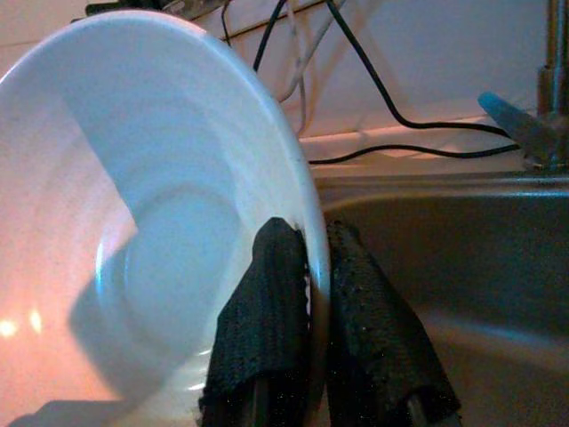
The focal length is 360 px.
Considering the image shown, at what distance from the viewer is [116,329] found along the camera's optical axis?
15.5cm

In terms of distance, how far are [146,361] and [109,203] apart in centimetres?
7.0

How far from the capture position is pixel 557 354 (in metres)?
0.333

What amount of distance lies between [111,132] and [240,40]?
0.396 meters

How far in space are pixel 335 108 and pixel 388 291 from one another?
0.430m

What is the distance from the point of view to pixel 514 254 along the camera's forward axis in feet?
1.062

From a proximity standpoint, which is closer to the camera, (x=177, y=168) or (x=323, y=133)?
(x=177, y=168)

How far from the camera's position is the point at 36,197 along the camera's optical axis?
151 mm

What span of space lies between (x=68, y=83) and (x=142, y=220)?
0.195 feet

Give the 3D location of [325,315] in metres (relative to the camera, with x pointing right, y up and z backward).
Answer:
(0.008, -0.021, -0.070)

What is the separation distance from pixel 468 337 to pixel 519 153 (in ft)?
0.652

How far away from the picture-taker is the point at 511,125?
302 mm

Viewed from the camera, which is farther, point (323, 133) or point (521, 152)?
point (323, 133)

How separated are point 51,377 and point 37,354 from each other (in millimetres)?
12

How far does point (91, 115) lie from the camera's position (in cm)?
14.0

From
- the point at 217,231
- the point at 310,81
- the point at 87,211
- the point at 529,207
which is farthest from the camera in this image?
the point at 310,81

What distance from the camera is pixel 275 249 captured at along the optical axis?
7.6cm

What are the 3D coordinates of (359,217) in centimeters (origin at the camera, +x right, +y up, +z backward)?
(8.3, -1.0, -39.2)

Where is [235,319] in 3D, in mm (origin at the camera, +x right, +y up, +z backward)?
(-9, -20, -64)

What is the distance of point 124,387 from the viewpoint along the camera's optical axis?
5.70 inches

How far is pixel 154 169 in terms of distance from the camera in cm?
14.7

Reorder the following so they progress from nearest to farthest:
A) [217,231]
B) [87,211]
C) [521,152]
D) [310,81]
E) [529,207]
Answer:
[217,231] < [87,211] < [529,207] < [521,152] < [310,81]

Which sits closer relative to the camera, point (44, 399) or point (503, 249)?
point (44, 399)
